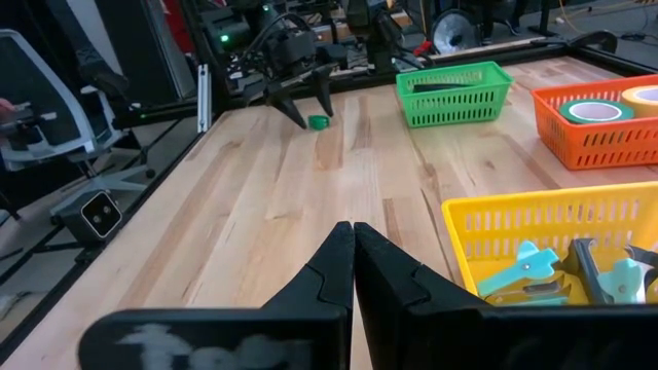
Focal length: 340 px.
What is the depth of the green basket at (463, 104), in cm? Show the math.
Actual span ~ 13.8 cm
Opposite edges: (402, 101), (508, 88)
Apparent span = sqrt((508 - 402)**2 + (101 - 88)**2) = 107 px
Distance = focal length * actual span / apparent span = 340 * 13.8 / 107 = 43.9 cm
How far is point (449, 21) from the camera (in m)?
3.162
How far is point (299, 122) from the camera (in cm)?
55.4
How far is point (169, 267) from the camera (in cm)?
33.1
